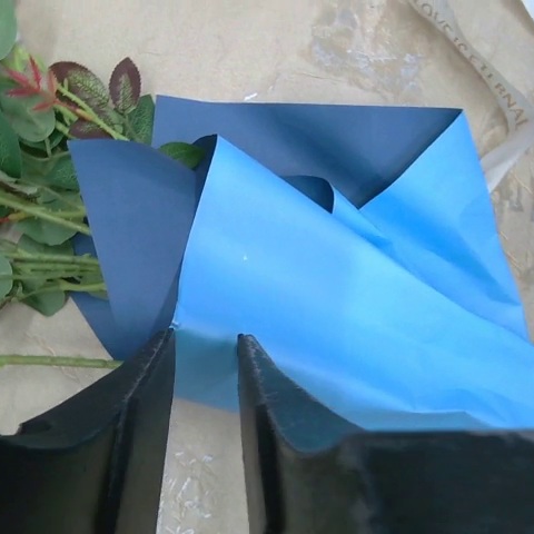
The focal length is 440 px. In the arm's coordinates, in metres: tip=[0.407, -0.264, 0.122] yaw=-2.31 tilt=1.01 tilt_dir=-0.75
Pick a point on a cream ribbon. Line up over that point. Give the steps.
Cream ribbon: pixel (523, 117)
Where the gripper would land: (206, 342)
Gap right in the image ≈ 0.210 m
Gap up in the image ≈ 0.150 m
Image right, in the arm's axes = (cos(yaw), sin(yaw)) = (cos(-2.31), sin(-2.31)) = (-0.674, -0.739)
Image up, in the arm's axes = (-sin(yaw), cos(yaw)) = (0.739, -0.674)
Move = gap right × image right + gap up × image up = 0.210 × (-0.674, -0.739) + 0.150 × (0.739, -0.674) = (-0.031, -0.256) m
Goal = tip + move = (0.407, -0.264) + (-0.031, -0.256) = (0.376, -0.520) m
Length of the move = √((-0.031)² + (-0.256)²) = 0.258 m
Lined up to begin with (within 0.02 m)? 0.258 ≥ 0.02, so no
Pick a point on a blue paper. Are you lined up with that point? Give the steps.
Blue paper: pixel (329, 234)
Where the gripper would land: (206, 342)
Gap right in the image ≈ 0.052 m
Gap up in the image ≈ 0.046 m
Image right, in the arm's axes = (cos(yaw), sin(yaw)) = (cos(-2.31), sin(-2.31)) = (-0.674, -0.739)
Image up, in the arm's axes = (-sin(yaw), cos(yaw)) = (0.739, -0.674)
Move = gap right × image right + gap up × image up = 0.052 × (-0.674, -0.739) + 0.046 × (0.739, -0.674) = (-0.001, -0.069) m
Goal = tip + move = (0.407, -0.264) + (-0.001, -0.069) = (0.406, -0.333) m
Length of the move = √((-0.001)² + (-0.069)²) = 0.069 m
Lined up (within 0.02 m)? 0.069 ≥ 0.02, so no
